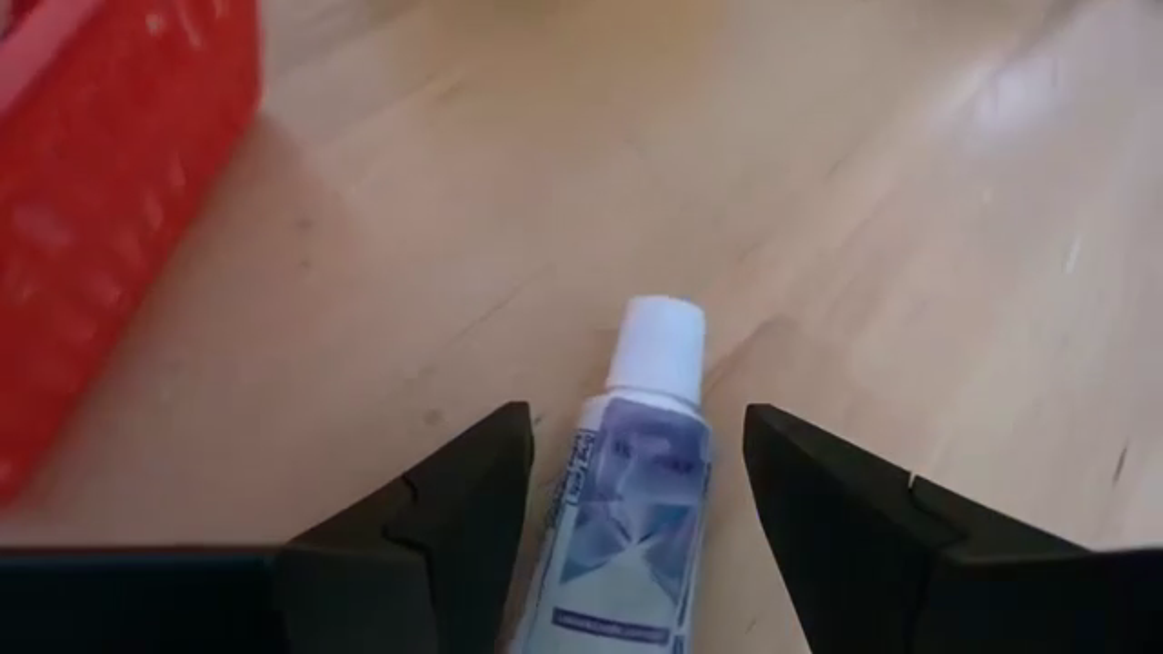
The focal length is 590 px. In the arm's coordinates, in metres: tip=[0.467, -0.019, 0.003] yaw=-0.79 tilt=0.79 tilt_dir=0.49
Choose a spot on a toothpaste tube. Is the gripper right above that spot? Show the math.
Toothpaste tube: pixel (635, 476)
Where the gripper would land: (641, 435)
Offset right in the picture: about -0.006 m
Offset up in the picture: about -0.010 m
Picture right, in the arm's axes = (cos(yaw), sin(yaw)) = (cos(-0.79), sin(-0.79)) = (0.704, -0.710)
Picture up, in the arm's axes = (-sin(yaw), cos(yaw)) = (0.710, 0.704)
Move = offset right * picture right + offset up * picture up = -0.006 * (0.704, -0.710) + (-0.010) * (0.710, 0.704) = (-0.011, -0.003) m
Target = tip + move = (0.467, -0.019) + (-0.011, -0.003) = (0.456, -0.022) m
Length of the move = sqrt((-0.011)^2 + (-0.003)^2) = 0.011 m
Lined up (within 0.02 m)? 0.011 < 0.02, so yes
